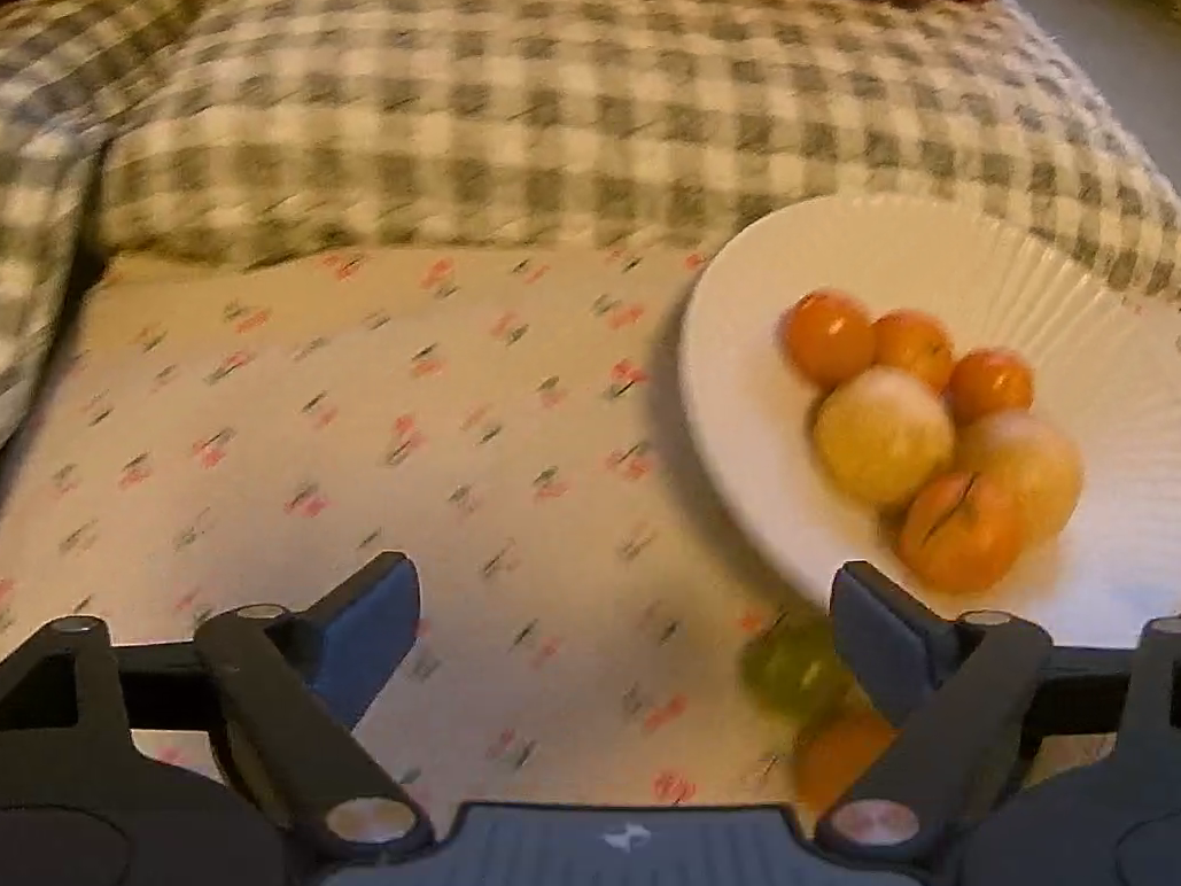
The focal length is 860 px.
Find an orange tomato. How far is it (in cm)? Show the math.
Location: (825, 328)
Edges: (790, 360), (867, 313)
Apparent span = √((867 − 790)² + (360 − 313)²) = 90 px
Physical span ≈ 3.2 cm
Distance from the camera = focal length × physical span / apparent span = 860 × 3.2 / 90 = 30.6 cm
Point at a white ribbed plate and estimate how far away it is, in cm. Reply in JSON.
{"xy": [1119, 566], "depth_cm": 25.9}
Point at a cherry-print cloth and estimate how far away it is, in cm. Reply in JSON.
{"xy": [233, 437], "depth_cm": 28.7}
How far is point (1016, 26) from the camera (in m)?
0.466
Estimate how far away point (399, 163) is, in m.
0.330
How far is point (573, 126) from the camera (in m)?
0.342
